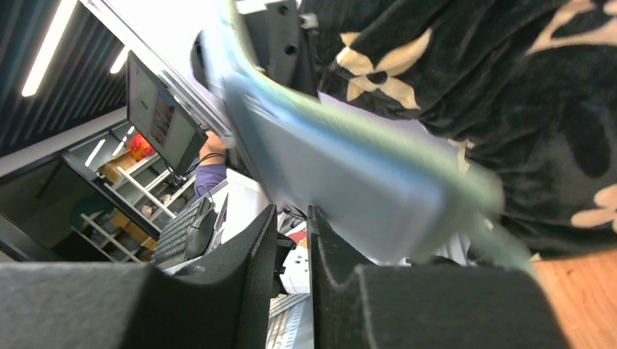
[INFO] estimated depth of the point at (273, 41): 20.9 centimeters
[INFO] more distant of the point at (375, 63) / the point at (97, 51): the point at (97, 51)
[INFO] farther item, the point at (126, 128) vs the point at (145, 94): the point at (126, 128)
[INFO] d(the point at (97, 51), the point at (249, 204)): 397.3 centimeters
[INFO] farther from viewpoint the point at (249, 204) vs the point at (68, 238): the point at (68, 238)
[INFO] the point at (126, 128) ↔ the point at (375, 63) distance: 488.9 centimeters
